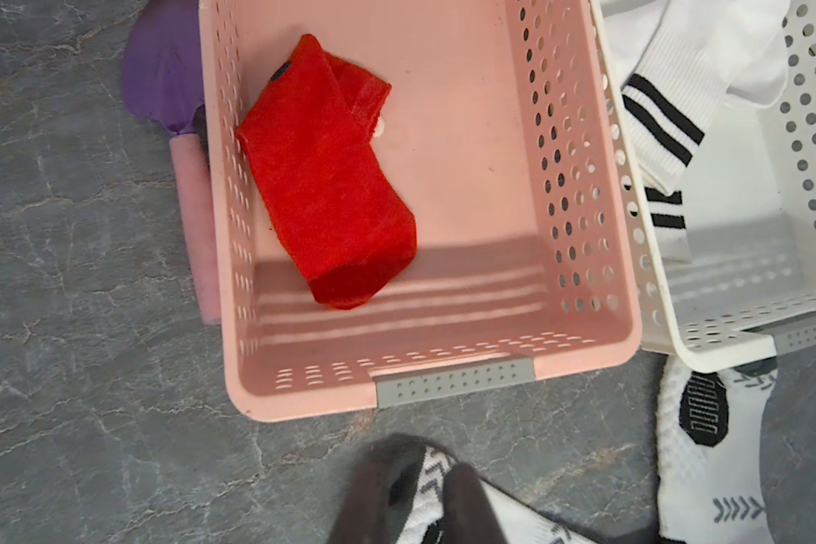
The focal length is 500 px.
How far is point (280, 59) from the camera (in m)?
0.334
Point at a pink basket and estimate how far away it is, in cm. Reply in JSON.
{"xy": [452, 379], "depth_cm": 23.9}
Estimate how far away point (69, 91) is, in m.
0.304
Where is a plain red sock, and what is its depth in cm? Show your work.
Position in the image: (328, 176)
Edges: (290, 56), (385, 285)
Size in pixels = √((385 − 290)² + (285 − 56)²) = 248 px
Real size ≈ 14.4 cm
Depth = focal length × real size / size in pixels = 500 × 14.4 / 248 = 29.0 cm
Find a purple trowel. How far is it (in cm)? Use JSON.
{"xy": [165, 68], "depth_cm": 29.5}
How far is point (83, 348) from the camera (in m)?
0.282
